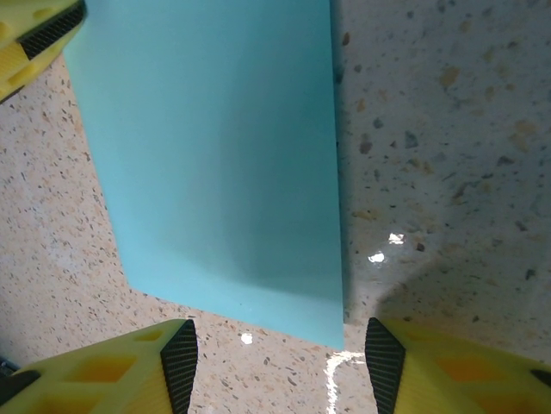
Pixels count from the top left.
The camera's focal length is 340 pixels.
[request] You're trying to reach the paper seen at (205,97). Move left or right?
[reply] left
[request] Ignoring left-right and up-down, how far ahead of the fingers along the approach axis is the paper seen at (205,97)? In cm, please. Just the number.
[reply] 2.9
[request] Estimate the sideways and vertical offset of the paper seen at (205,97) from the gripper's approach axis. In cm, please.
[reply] left: 2.1, then up: 5.9
